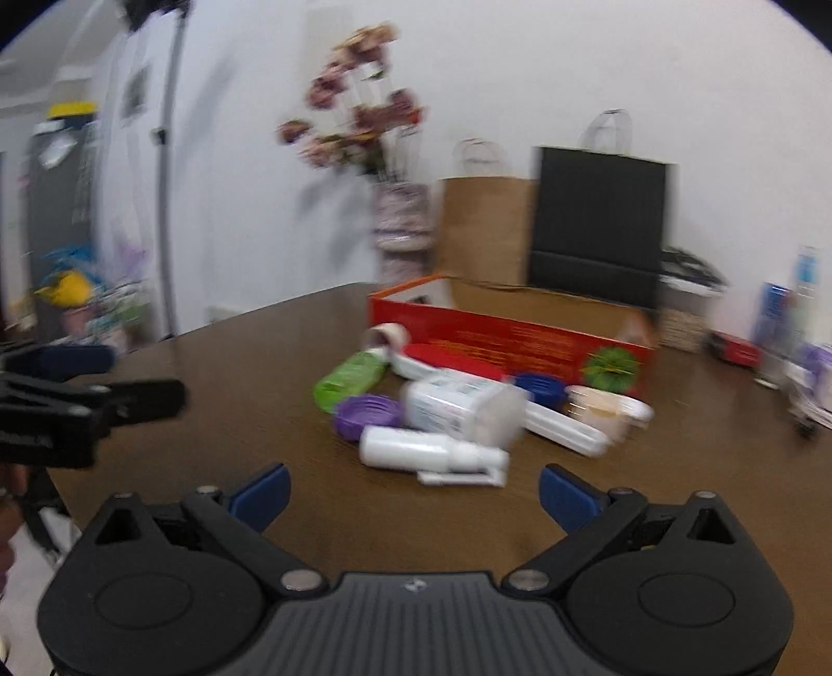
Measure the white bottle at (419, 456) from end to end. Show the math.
Physical size ≈ 10.4 cm
Opposite edges: (360, 449), (507, 467)
Size in the image = √((507 − 360)² + (467 − 449)²) = 148 px
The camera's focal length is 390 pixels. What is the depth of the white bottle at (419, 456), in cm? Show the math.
Depth = focal length × physical size ÷ size in the image = 390 × 10.4 ÷ 148 = 27.4 cm
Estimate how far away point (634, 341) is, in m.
0.44
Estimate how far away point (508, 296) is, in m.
0.61
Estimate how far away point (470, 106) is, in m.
0.69
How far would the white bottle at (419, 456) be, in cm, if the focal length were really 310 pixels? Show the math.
Depth = focal length × physical size ÷ size in the image = 310 × 10.4 ÷ 148 = 21.8 cm
